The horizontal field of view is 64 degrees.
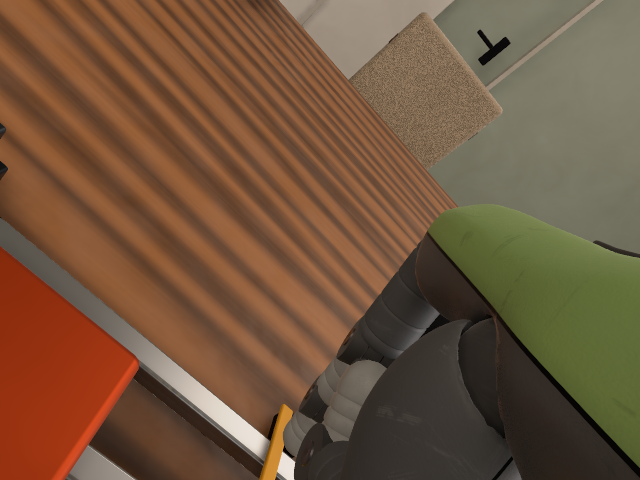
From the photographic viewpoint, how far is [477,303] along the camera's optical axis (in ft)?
0.312

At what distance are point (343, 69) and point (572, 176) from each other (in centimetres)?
157.8

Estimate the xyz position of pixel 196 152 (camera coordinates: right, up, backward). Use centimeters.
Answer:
(-11.1, 7.9, -45.8)

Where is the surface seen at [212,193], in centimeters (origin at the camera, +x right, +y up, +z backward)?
(-9.3, 4.0, -43.9)

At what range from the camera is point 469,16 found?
2850mm

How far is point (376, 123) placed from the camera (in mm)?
1022

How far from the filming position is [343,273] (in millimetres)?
538

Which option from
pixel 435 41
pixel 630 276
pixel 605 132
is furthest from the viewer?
pixel 605 132

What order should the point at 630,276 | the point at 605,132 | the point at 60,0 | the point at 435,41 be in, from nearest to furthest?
the point at 630,276 < the point at 60,0 < the point at 435,41 < the point at 605,132

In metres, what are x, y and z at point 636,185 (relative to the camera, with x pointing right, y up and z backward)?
(1.961, 0.338, -3.152)

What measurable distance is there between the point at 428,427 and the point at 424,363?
0.035 feet

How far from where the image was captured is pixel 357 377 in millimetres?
138

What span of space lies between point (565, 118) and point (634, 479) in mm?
3386

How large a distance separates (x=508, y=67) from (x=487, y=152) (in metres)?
0.540

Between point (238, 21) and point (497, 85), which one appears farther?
point (497, 85)

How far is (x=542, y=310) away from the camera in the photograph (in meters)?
0.075

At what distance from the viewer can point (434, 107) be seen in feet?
5.780

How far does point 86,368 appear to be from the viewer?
18.4 cm

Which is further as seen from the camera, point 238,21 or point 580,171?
point 580,171

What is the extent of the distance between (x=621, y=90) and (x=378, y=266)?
9.715 feet

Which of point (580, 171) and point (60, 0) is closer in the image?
point (60, 0)

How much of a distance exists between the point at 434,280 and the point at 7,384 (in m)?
0.137

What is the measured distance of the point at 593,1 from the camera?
2.625m
